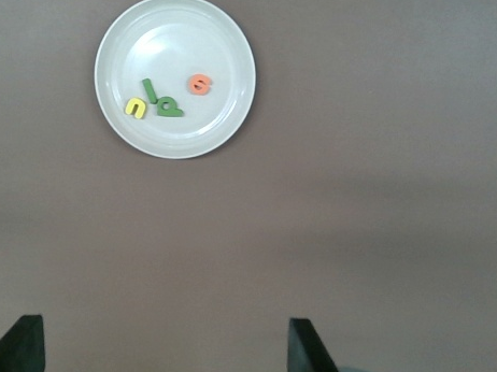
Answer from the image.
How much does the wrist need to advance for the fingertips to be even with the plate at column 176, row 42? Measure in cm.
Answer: 38.1 cm
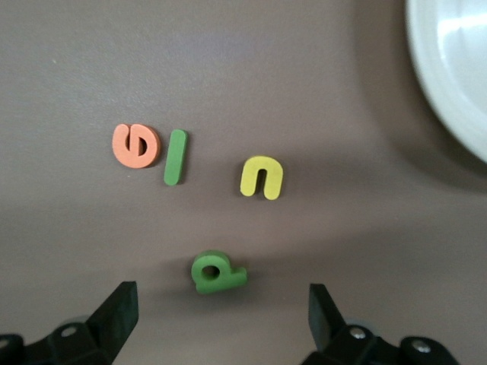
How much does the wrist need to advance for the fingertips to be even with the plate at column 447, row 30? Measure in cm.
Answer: 0.9 cm
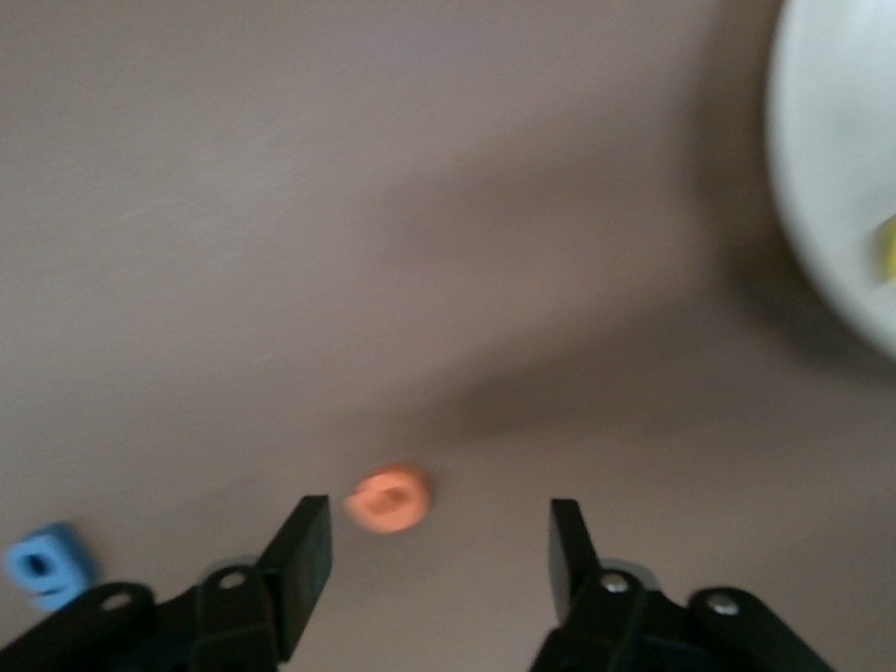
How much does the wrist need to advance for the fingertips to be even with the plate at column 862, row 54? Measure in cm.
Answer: 3.4 cm
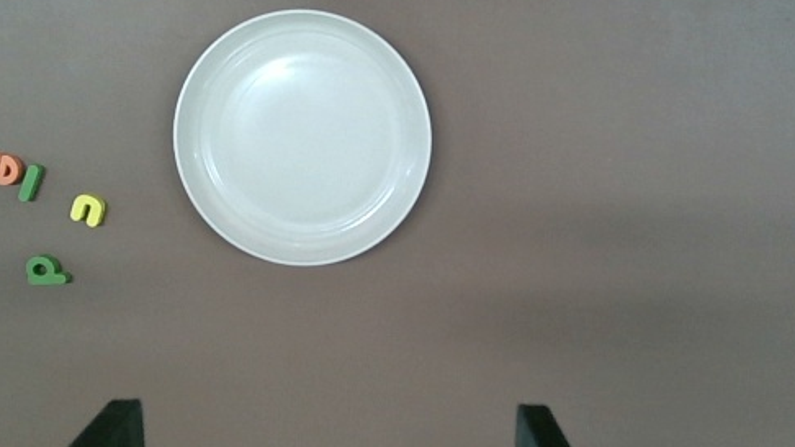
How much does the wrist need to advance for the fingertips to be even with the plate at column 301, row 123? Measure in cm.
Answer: 35.4 cm
